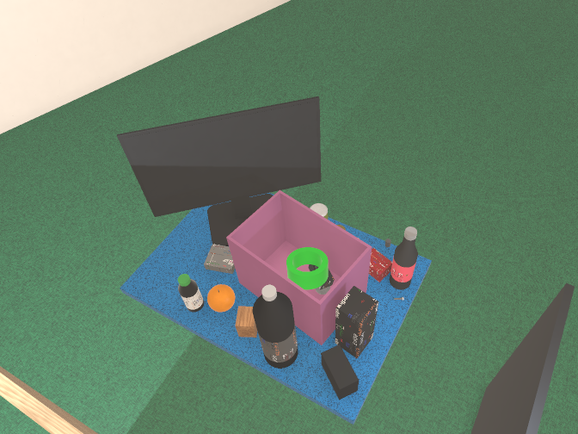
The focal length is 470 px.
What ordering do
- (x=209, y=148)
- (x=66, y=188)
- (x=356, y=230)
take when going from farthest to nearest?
(x=66, y=188) → (x=356, y=230) → (x=209, y=148)

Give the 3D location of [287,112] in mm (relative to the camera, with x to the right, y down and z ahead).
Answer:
(-2, -266, 1199)

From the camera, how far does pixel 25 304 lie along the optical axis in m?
2.119

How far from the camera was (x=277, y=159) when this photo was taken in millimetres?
1317

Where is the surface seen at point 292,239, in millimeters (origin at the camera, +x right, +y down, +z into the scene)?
(12, 67, 1392)

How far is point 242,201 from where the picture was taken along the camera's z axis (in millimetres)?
1429

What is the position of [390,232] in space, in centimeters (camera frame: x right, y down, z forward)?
(48.7, 7.6, 222.3)

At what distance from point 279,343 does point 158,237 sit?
4.552 ft

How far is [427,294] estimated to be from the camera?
6.579ft

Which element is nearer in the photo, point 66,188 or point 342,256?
point 342,256

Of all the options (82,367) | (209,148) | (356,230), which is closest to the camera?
(209,148)

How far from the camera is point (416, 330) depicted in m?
1.909

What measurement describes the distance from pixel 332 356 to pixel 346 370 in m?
0.046

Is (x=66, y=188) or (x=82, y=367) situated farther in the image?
(x=66, y=188)

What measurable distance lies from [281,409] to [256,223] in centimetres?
86.6

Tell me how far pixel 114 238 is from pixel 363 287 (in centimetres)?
149.2

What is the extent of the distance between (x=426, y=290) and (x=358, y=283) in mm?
934

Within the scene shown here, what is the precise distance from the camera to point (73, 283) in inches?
85.41

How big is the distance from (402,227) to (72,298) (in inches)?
60.48

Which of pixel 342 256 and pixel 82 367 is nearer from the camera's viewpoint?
pixel 342 256

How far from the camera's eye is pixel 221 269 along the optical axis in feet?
4.474

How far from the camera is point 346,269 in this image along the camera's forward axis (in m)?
1.280

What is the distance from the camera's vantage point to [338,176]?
97.50 inches
